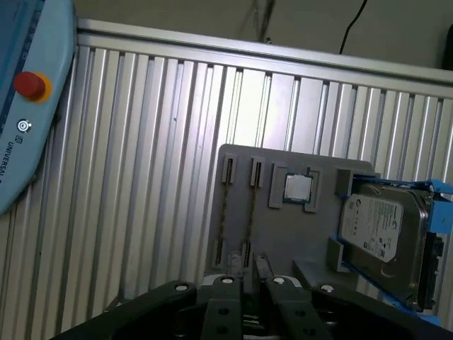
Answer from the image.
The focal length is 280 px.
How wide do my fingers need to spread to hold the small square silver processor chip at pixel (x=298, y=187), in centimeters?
Approx. 3.2 centimeters.
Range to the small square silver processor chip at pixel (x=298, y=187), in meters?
Approx. 0.359 meters.
